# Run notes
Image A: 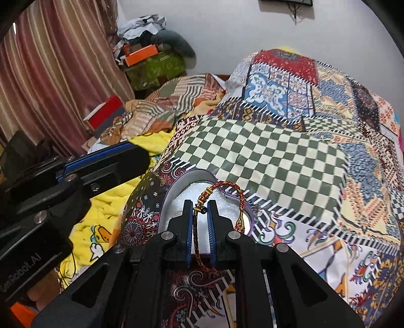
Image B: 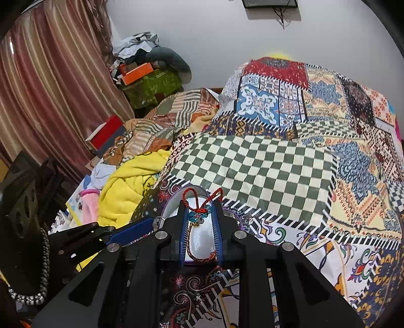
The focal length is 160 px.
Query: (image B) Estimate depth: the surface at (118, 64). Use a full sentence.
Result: Relative to the camera, the surface at (118, 64) sits at a depth of 1223 millimeters.
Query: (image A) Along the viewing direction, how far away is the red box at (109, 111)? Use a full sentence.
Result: Measured from the camera, the red box at (109, 111) is 866 millimeters away.
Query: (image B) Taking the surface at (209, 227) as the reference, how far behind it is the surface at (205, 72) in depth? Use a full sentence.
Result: The depth gap between the surface at (209, 227) and the farther surface at (205, 72) is 1157 millimeters.
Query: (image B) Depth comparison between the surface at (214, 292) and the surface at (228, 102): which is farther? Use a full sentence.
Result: Ranking the surface at (214, 292) and the surface at (228, 102) by depth, the farther comes out as the surface at (228, 102).
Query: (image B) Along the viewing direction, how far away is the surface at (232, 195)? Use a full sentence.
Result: From the lens, the surface at (232, 195) is about 204 millimeters away.
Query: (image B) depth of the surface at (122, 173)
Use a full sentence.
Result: Measured from the camera, the surface at (122, 173) is 370 millimeters away.
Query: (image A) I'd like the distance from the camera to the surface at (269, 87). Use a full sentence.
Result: Relative to the camera, the surface at (269, 87) sits at a depth of 362 millimeters.
